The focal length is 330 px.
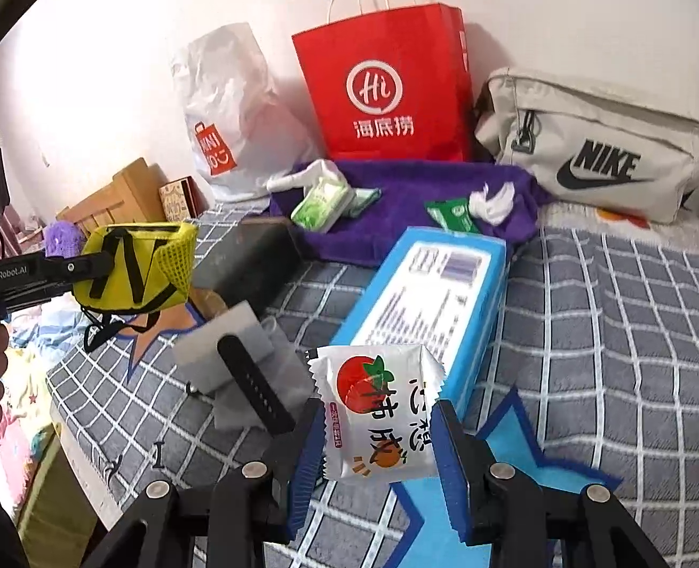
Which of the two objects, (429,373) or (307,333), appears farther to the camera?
(307,333)

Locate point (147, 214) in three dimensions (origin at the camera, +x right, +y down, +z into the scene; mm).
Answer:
(-665, -246, 919)

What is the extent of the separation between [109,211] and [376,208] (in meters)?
1.226

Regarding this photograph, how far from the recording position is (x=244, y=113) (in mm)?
450

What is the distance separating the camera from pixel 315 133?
21.81 inches

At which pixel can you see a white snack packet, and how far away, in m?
[378, 415], 0.115 m

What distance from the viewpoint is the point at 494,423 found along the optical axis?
0.631 ft

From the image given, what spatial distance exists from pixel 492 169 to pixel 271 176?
0.355m

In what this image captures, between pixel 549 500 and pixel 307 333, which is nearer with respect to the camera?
pixel 549 500

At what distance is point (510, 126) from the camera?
379mm

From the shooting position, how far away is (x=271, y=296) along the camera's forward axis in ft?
1.139

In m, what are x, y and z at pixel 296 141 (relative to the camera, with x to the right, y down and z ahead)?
(-0.094, -0.245, 0.522)

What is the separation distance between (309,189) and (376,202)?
108 millimetres

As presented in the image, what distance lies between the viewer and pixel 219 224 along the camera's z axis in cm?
54.9

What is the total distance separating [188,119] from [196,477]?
21.65 inches

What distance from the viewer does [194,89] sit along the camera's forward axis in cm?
43.1

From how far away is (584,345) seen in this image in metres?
0.204

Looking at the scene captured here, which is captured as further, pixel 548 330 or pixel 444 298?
pixel 548 330
